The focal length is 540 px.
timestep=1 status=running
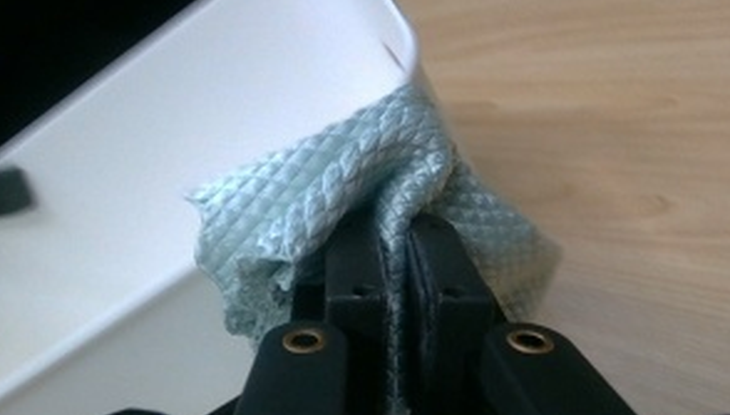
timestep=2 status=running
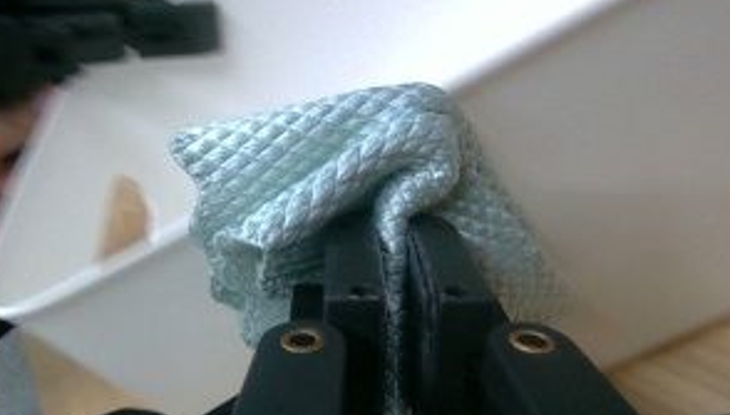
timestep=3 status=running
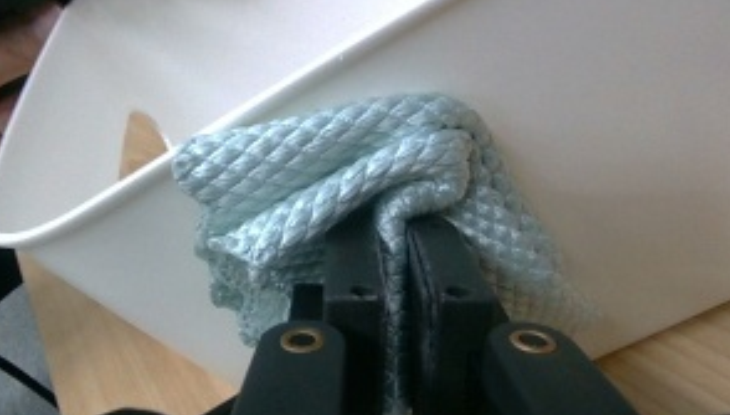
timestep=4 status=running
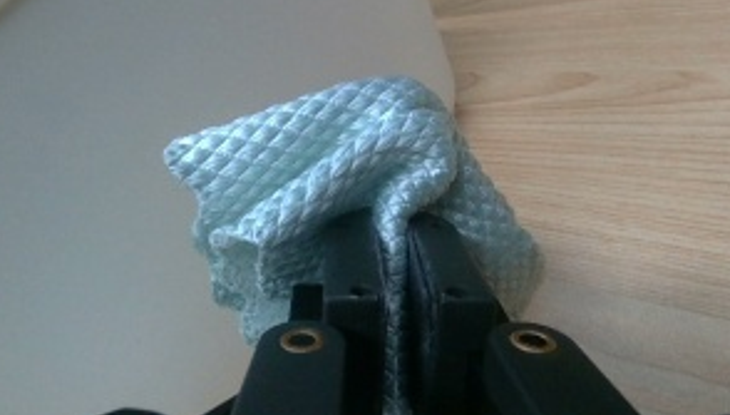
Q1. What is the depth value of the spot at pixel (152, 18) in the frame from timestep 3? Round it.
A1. approximately 24 cm

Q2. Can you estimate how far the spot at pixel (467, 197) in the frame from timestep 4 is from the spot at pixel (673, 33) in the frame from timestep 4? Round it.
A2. approximately 17 cm

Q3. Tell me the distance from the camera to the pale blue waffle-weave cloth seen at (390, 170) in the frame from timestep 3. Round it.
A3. approximately 9 cm

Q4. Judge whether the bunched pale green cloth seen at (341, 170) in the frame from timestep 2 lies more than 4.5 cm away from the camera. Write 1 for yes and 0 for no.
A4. 1

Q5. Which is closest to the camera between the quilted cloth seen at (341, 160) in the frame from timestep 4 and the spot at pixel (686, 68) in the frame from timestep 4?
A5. the quilted cloth seen at (341, 160) in the frame from timestep 4

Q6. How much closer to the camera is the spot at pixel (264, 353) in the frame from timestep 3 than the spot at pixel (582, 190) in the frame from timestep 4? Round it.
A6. 13 cm

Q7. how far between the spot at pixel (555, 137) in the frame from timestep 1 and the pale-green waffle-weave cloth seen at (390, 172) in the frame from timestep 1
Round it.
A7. approximately 21 cm

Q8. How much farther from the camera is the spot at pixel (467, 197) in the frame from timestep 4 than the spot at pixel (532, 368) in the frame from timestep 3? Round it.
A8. 4 cm

